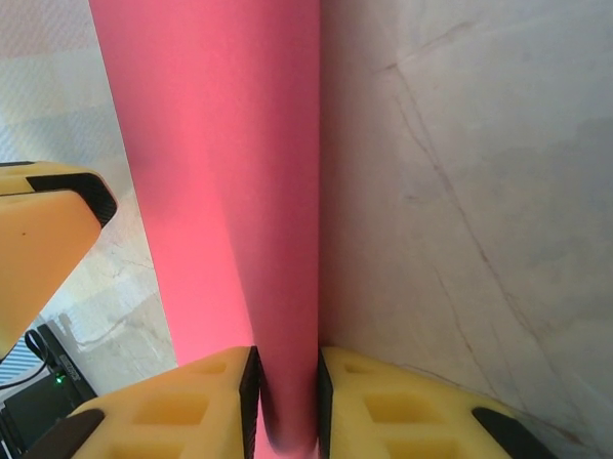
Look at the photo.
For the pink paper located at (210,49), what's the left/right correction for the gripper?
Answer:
1.5 cm to the left
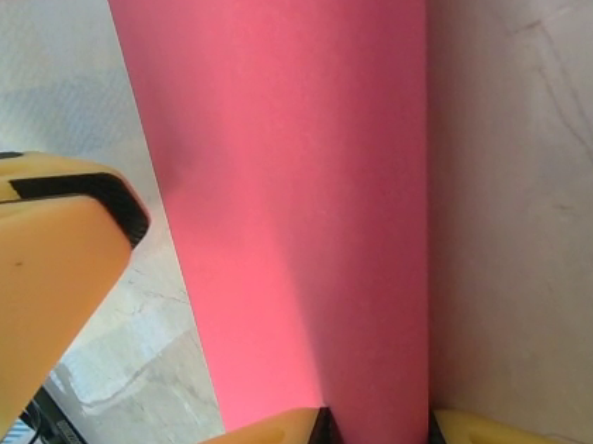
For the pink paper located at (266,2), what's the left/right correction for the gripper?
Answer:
1.5 cm to the left
